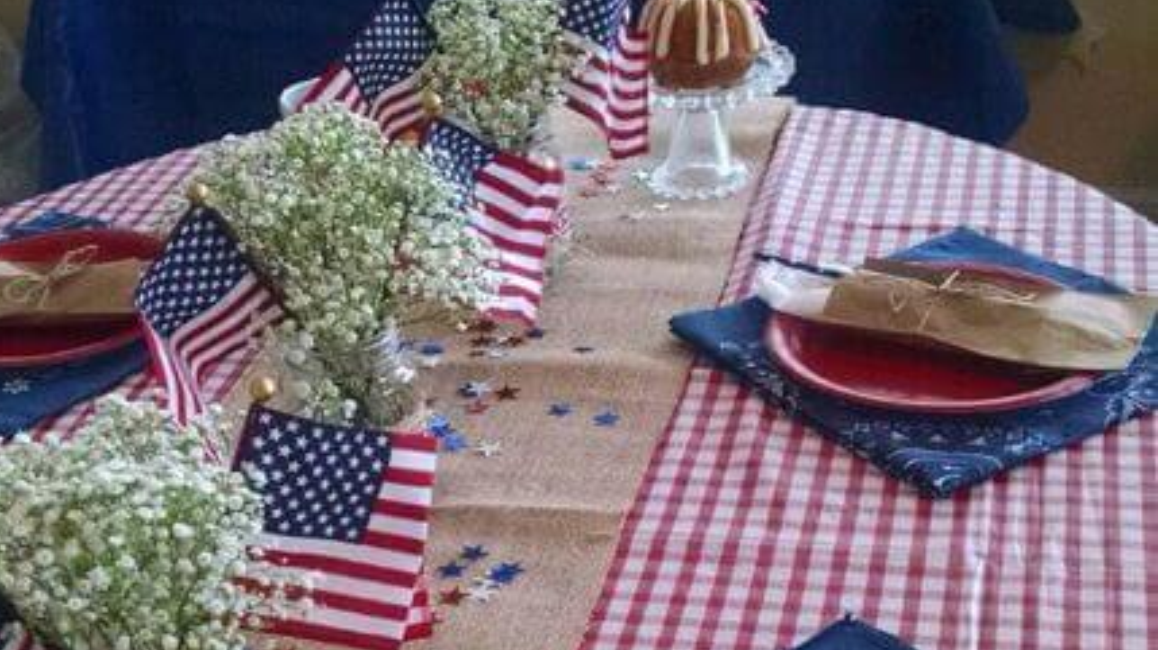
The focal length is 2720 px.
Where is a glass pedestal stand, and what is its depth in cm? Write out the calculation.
Location: (711, 133)
Edge pixels: (662, 195), (778, 44)
Apparent size = sqrt((778 - 662)^2 + (195 - 44)^2) = 190 px
True size: about 16.8 cm
Depth = focal length * true size / apparent size = 2720 * 16.8 / 190 = 240.5 cm
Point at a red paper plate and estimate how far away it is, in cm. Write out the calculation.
Location: (913, 365)
Edge pixels: (770, 351), (1094, 376)
Apparent size = sqrt((1094 - 770)^2 + (376 - 351)^2) = 325 px
True size: about 25.3 cm
Depth = focal length * true size / apparent size = 2720 * 25.3 / 325 = 211.7 cm
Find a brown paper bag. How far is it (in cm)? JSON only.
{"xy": [17, 289], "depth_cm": 225.6}
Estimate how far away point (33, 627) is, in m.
1.72
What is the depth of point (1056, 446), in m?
2.04
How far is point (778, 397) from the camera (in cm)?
211.4
